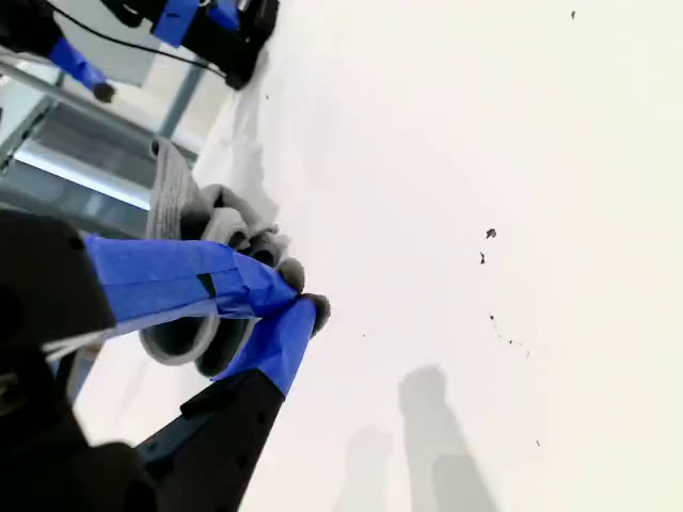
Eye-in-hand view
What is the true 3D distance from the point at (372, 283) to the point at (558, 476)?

4.4 inches

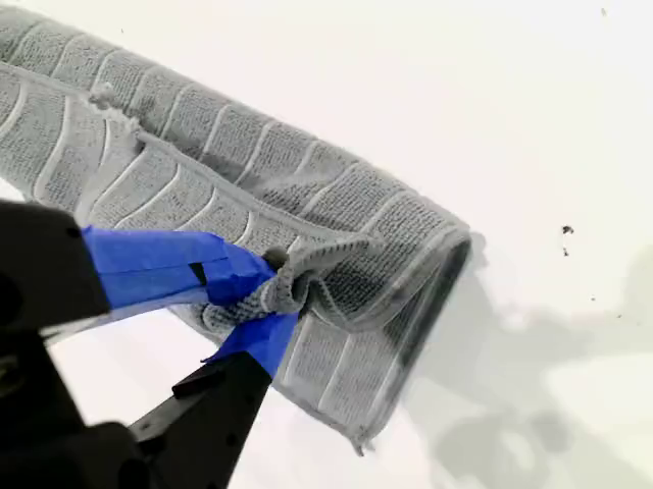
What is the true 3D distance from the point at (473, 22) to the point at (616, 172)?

3.0 inches

